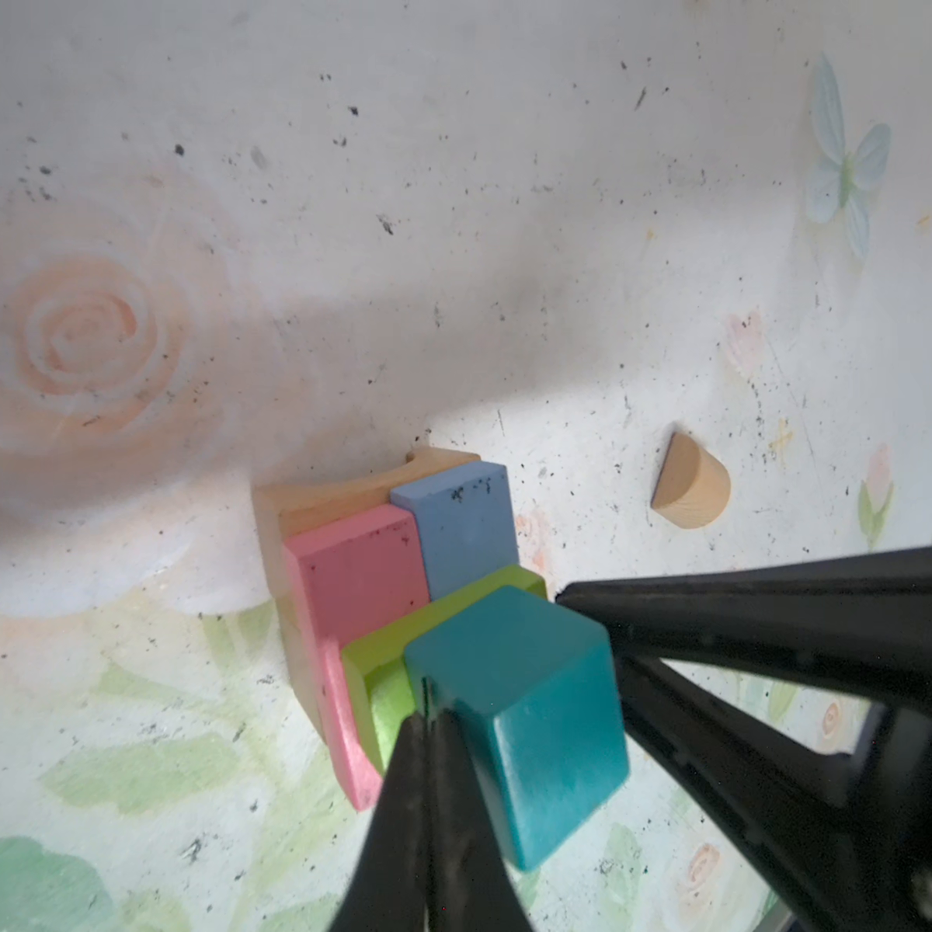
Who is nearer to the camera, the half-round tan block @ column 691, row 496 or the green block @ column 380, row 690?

The green block

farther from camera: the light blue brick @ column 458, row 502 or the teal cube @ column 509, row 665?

The light blue brick

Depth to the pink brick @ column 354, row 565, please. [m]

Approx. 0.116 m

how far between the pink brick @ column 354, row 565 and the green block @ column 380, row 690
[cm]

Approx. 2.5 cm

